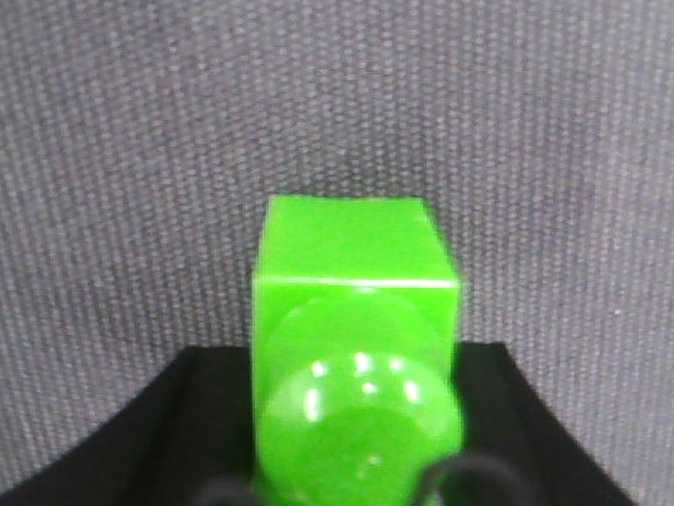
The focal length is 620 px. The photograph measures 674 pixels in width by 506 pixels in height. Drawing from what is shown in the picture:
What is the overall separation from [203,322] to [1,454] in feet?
0.198

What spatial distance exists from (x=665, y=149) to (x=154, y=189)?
9.9 centimetres

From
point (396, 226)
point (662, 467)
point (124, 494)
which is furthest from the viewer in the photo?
point (662, 467)

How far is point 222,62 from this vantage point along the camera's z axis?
0.373ft

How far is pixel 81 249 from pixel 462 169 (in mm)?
79

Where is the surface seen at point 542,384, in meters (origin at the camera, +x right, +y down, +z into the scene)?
(0.045, 0.028, 0.140)

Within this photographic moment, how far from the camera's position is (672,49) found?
112 mm

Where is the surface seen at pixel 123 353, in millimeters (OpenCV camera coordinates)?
(-46, 22, 138)

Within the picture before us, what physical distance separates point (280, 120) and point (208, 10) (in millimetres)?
23

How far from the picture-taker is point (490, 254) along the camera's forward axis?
12.9 centimetres

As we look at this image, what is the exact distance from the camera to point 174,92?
116 mm

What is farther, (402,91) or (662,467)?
(662,467)

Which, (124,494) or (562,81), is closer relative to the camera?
(124,494)

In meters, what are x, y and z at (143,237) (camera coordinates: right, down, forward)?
(-0.039, -0.003, 0.128)

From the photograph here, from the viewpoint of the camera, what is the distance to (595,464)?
79mm

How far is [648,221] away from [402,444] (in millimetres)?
79

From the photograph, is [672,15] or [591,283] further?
[591,283]

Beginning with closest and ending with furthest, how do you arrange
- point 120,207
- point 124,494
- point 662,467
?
point 124,494, point 120,207, point 662,467

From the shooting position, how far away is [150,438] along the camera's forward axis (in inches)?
3.10

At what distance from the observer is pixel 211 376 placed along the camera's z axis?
0.315ft

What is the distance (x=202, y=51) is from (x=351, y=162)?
3.5 cm

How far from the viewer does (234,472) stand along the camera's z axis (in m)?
0.077

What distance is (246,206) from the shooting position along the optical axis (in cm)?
12.5
